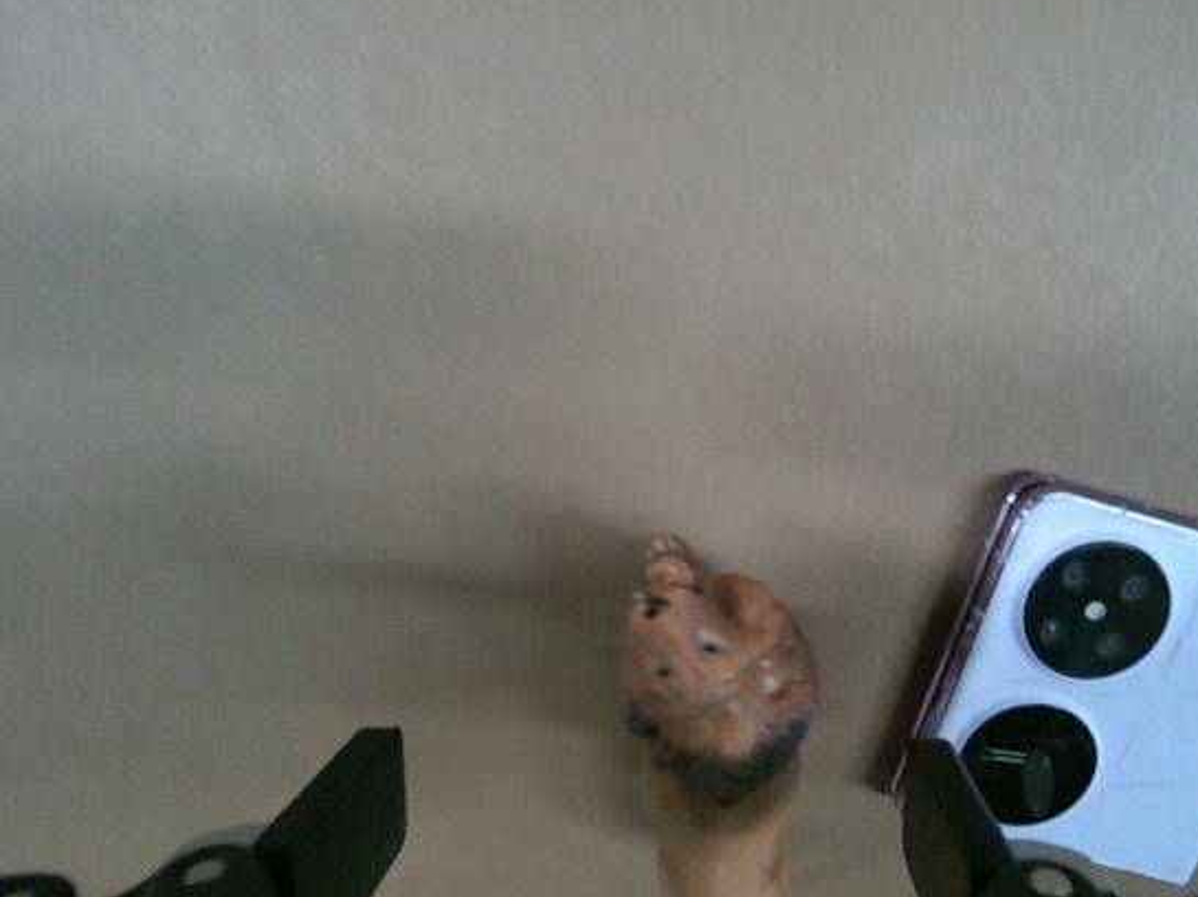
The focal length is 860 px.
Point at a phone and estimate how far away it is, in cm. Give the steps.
Location: (1126, 649)
Opposite edges: (1051, 843), (1180, 518)
Span in the image = √((1180 - 1051)² + (843 - 518)²) = 350 px
True span ≈ 7.9 cm
Distance from the camera = focal length · true span / span in the image = 860 · 7.9 / 350 = 19.4 cm
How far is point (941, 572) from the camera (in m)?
0.19
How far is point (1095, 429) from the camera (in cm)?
18.4
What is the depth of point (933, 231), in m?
0.17
